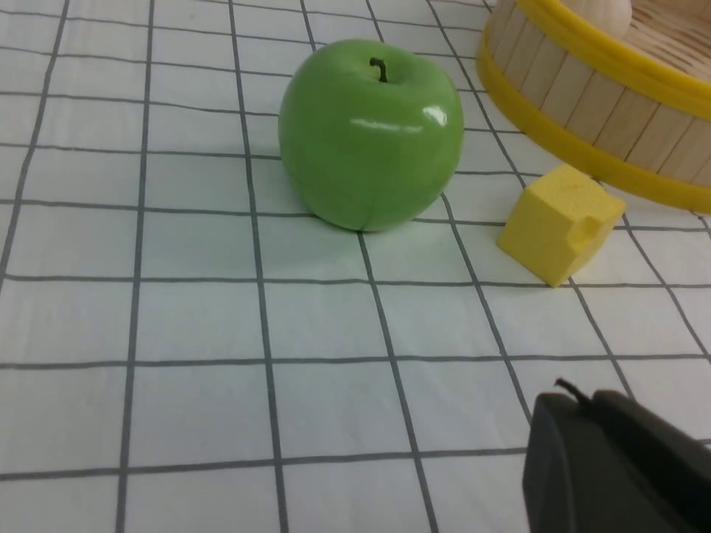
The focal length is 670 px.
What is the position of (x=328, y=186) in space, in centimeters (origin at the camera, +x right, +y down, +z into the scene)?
(-1.1, -3.4, 28.0)

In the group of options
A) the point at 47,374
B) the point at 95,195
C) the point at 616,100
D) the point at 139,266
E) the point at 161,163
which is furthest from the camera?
the point at 616,100

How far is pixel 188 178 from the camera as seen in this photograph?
0.308m

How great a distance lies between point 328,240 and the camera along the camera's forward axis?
30.1 cm

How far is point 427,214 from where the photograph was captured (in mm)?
329

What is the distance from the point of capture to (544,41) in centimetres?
37.4

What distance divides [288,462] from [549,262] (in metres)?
0.155

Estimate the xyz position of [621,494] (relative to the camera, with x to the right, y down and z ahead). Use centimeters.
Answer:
(3.4, 2.9, 8.8)

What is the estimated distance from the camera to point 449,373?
26.4 centimetres

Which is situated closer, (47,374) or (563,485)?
(563,485)

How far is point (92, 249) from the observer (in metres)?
0.266

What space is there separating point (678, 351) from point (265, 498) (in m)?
0.197

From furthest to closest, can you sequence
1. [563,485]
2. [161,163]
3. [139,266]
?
[161,163] > [139,266] > [563,485]

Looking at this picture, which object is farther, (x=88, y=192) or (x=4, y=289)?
(x=88, y=192)

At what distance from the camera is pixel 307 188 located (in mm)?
287

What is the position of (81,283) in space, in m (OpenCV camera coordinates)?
(-0.105, 0.006, 0.253)

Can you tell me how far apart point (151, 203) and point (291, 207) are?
0.063m

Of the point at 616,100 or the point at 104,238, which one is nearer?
the point at 104,238

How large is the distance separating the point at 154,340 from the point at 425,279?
0.120 m

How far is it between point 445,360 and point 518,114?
0.195 m

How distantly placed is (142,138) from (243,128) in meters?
0.052

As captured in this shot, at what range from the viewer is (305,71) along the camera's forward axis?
277mm

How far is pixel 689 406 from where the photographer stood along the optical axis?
0.281 m
